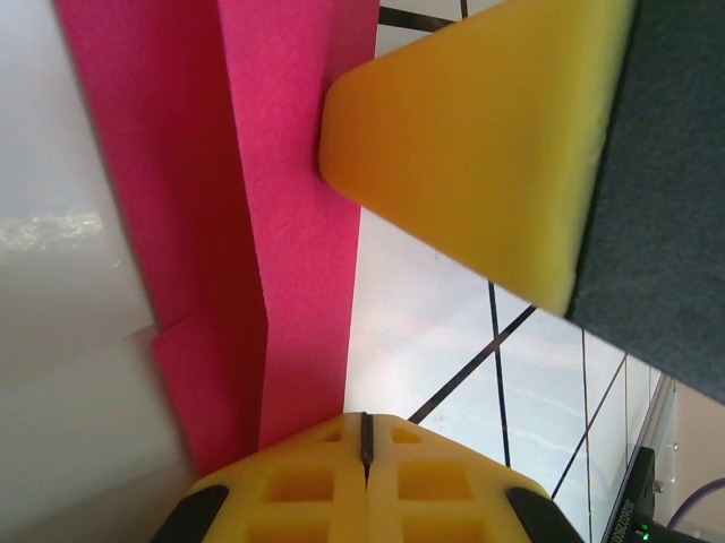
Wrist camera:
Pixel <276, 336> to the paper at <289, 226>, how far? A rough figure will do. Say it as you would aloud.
Eighteen millimetres

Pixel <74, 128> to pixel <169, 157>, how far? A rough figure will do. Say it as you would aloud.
Twelve millimetres

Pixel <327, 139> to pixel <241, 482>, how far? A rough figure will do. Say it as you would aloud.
Fifty-two millimetres

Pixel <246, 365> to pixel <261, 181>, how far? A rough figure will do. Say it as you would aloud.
Thirty millimetres

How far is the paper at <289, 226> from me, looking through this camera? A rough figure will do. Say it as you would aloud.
Seventy-two millimetres

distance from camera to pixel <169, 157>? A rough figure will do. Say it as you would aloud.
Sixty-three millimetres

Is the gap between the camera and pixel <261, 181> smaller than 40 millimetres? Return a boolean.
False

